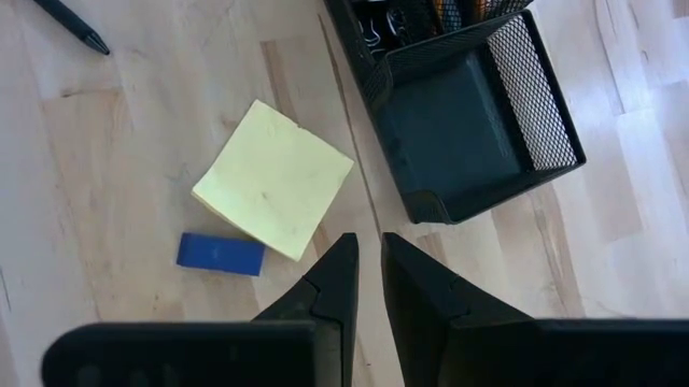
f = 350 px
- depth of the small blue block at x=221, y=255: 8.3 in
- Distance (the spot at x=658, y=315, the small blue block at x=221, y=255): 13.5 in
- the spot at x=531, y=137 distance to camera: 9.8 in
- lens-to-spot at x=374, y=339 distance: 9.2 in
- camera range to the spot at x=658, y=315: 11.1 in
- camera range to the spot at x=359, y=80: 9.4 in
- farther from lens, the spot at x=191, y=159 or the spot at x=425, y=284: the spot at x=191, y=159
